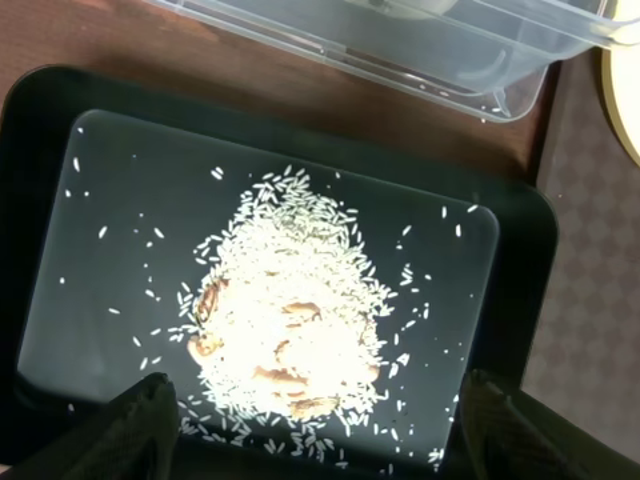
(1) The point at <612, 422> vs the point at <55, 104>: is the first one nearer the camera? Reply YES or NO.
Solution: NO
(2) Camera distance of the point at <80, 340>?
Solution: 23.5 cm
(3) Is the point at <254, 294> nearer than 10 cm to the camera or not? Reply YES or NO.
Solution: NO
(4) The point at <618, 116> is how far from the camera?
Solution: 25.2 cm
